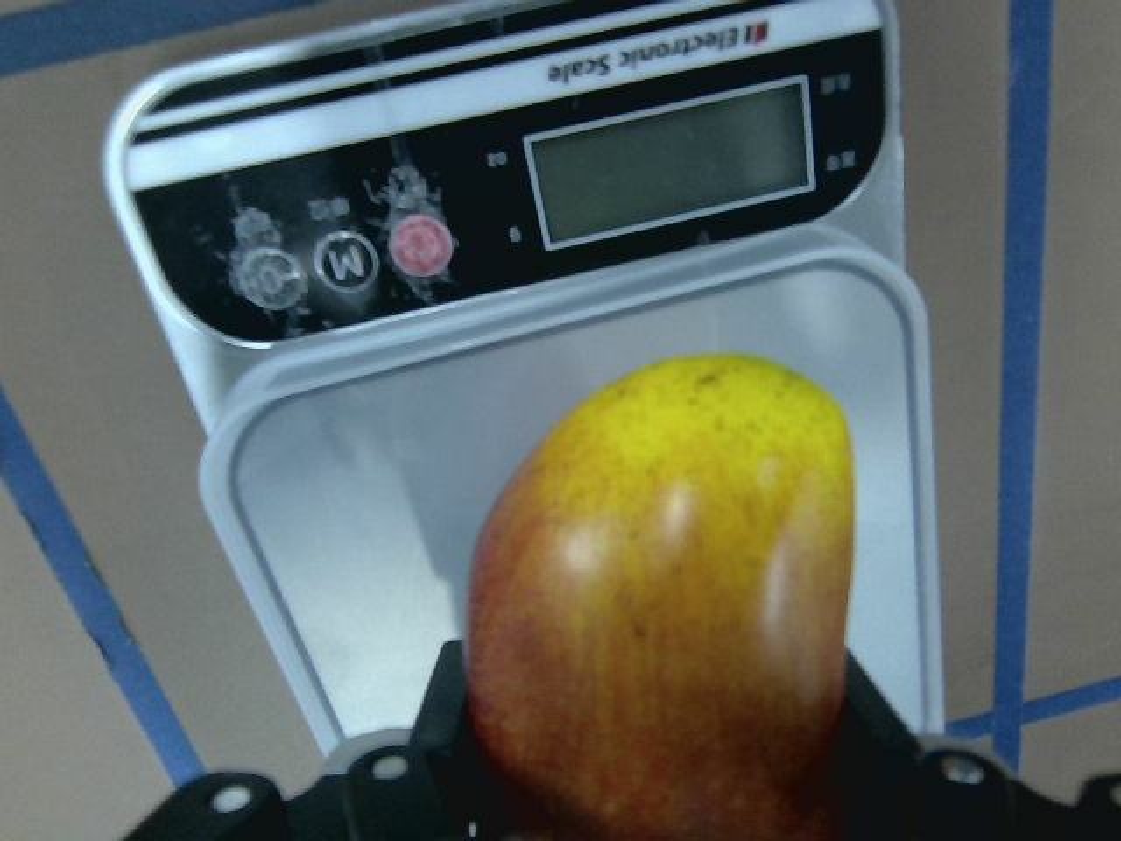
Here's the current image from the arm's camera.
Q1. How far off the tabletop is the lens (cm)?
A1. 18.1 cm

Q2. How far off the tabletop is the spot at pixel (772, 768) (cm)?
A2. 10.0 cm

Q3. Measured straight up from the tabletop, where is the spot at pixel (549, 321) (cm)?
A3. 2.9 cm

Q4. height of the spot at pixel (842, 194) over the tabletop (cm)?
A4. 1.9 cm

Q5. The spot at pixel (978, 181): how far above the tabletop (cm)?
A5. 0.0 cm

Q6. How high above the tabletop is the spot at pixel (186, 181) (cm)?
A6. 1.8 cm

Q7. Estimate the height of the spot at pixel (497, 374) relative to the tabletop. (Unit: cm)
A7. 3.0 cm

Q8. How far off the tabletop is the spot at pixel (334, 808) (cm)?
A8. 10.5 cm

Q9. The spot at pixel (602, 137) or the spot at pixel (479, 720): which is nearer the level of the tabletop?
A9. the spot at pixel (602, 137)

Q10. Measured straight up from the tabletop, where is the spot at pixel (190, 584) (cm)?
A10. 0.0 cm

